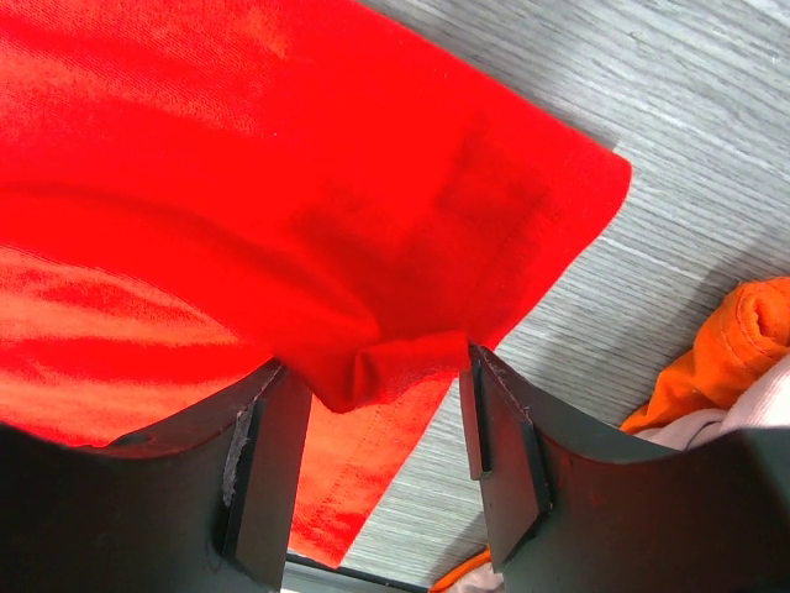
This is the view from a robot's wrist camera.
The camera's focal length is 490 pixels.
Input: How much more forward travel do the fingers need to be level with the red cloth located at (242,182)?
Output: roughly 1.2 inches
Input: Is the red cloth located at (242,182) on the left or right of the gripper as seen in the photo?
Output: left
Input: Should the hand be moved left or right to match up with the orange cloth located at (744,339)?
Output: right
